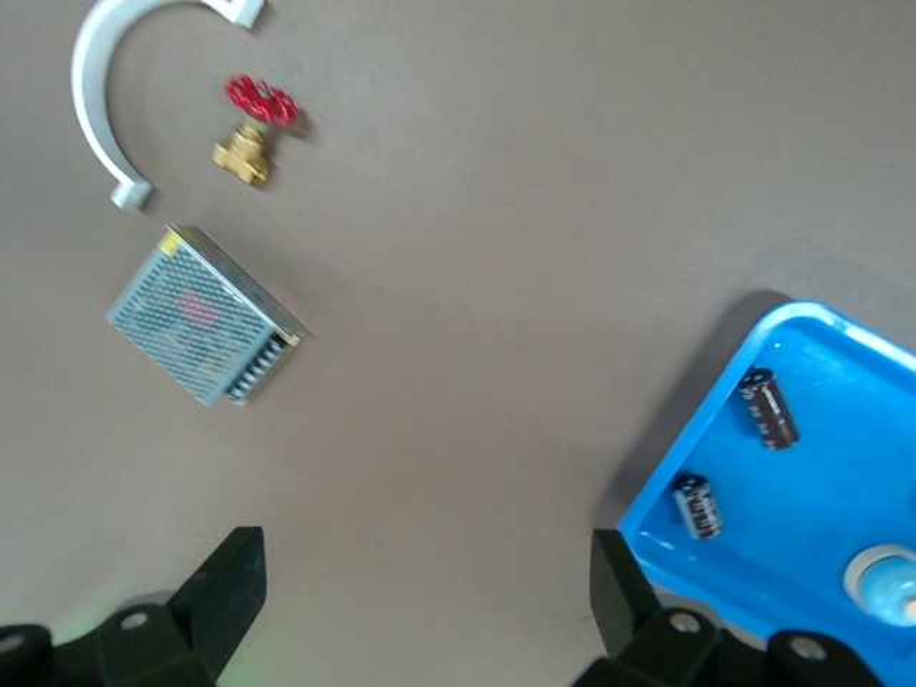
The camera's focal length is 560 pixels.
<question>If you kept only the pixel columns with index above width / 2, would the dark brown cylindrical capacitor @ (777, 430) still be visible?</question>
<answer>yes</answer>
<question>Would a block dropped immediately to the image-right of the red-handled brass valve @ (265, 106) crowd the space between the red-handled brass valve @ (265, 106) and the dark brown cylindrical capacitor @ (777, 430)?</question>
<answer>yes</answer>
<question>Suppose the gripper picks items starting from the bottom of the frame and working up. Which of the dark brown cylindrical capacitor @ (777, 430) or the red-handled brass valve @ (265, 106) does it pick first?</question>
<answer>the dark brown cylindrical capacitor</answer>
